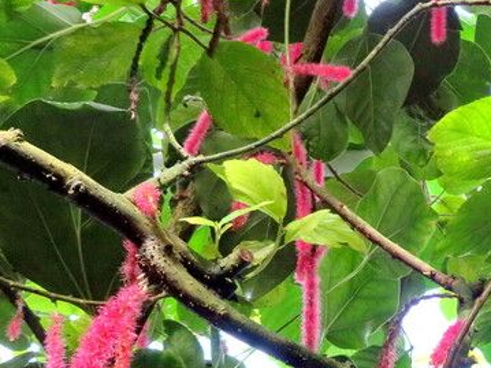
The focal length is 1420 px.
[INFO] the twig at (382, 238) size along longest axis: 26.0 centimetres
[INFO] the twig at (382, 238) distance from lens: 167.1 centimetres
